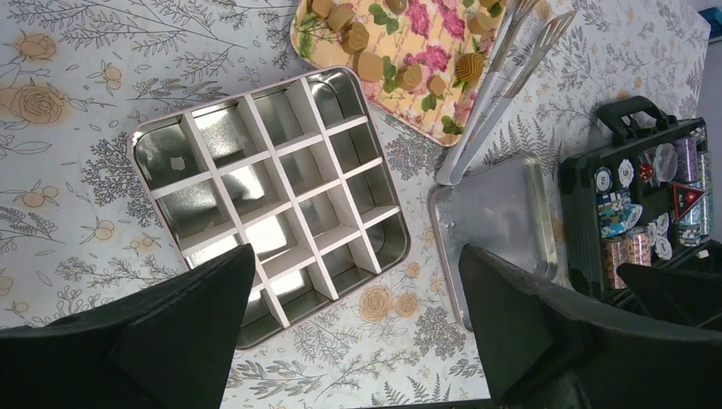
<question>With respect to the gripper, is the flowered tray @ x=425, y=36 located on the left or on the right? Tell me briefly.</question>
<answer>In the photo, the flowered tray @ x=425, y=36 is found to the right of the gripper.</answer>
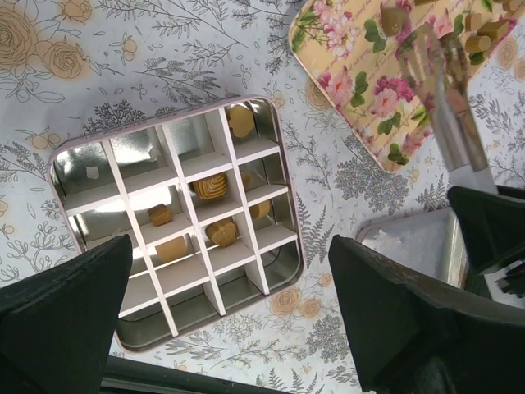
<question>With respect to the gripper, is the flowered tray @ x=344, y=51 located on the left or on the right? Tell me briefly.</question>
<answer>In the photo, the flowered tray @ x=344, y=51 is found to the right of the gripper.</answer>
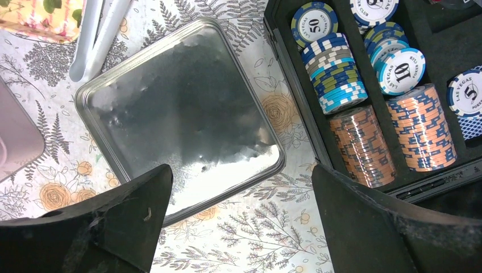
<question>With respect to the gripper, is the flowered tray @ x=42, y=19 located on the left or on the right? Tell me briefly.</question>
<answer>In the photo, the flowered tray @ x=42, y=19 is found to the left of the gripper.</answer>
